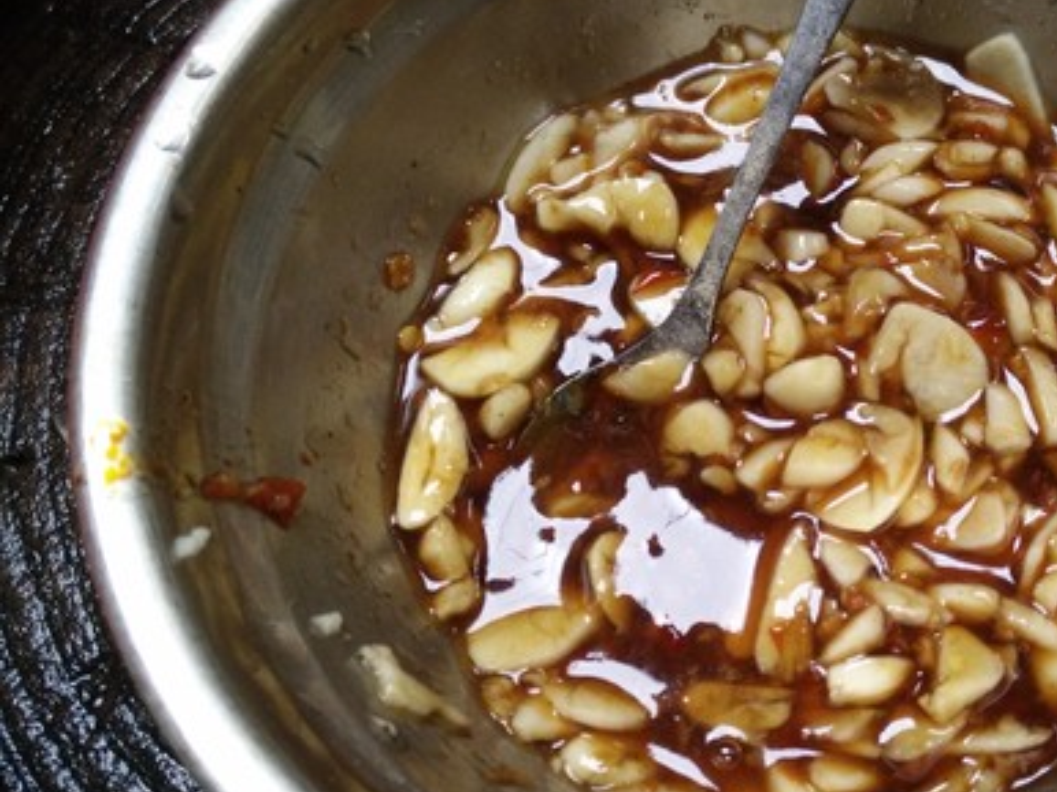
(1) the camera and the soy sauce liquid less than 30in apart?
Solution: yes
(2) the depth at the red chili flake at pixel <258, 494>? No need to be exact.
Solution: approx. 12in
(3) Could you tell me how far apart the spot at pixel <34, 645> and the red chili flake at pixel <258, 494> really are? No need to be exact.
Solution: approx. 2in
